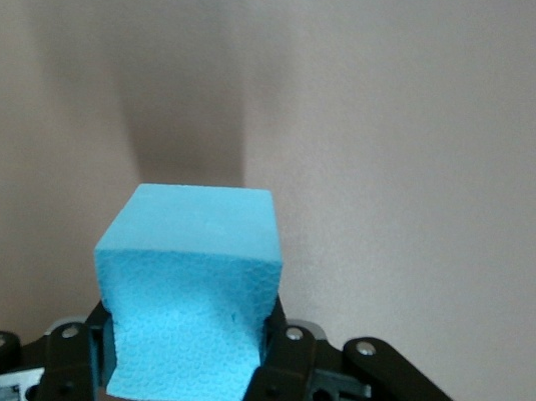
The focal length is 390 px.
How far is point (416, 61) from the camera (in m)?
0.210
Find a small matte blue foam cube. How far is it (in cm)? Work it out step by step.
Pixel: (189, 260)
Edges: (101, 292), (277, 292)
Apparent span = 277 - 101 = 176 px
Physical span: about 5.6 cm
Depth = focal length * physical span / apparent span = 390 * 5.6 / 176 = 12.4 cm
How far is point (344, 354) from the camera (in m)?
0.111
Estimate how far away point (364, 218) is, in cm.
23.5
